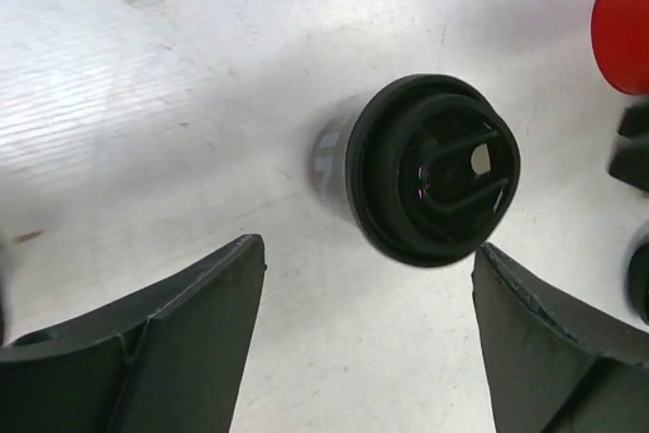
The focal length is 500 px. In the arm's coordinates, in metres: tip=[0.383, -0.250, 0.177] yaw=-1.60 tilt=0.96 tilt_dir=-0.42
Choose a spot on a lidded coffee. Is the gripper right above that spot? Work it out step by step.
Lidded coffee: at (430, 188)
Spot straight below the gripper: (250, 215)
Gap right in the image: about 0.052 m
Gap up in the image: about 0.019 m
Image right, in the arm's axes = (cos(yaw), sin(yaw)) = (cos(-1.60), sin(-1.60)) = (-0.029, -1.000)
Image up, in the arm's axes = (-sin(yaw), cos(yaw)) = (1.000, -0.029)
Move = gap right * image right + gap up * image up = 0.052 * (-0.029, -1.000) + 0.019 * (1.000, -0.029) = (0.017, -0.053) m
Target = tip + move = (0.383, -0.250) + (0.017, -0.053) = (0.400, -0.303) m
Distance to move = sqrt(0.017^2 + (-0.053)^2) = 0.056 m
Lined up (within 0.02 m)? 0.056 >= 0.02, so no
